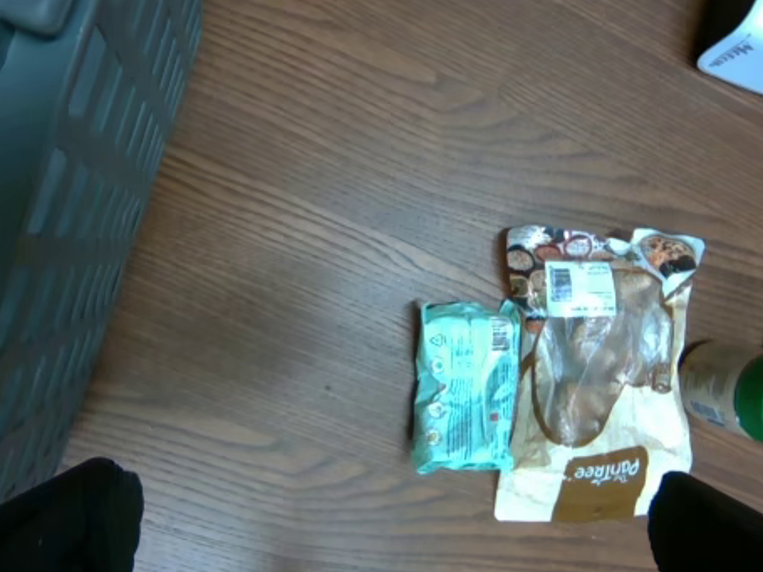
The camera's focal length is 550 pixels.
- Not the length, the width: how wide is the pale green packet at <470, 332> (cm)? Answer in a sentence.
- The pale green packet at <470, 332> has a width of 6.9 centimeters.
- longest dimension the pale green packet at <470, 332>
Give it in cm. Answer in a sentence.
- At its longest, the pale green packet at <470, 332> measures roughly 11.4 centimeters.
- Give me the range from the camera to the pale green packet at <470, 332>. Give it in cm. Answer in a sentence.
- The pale green packet at <470, 332> has a depth from the camera of 38.1 centimeters.
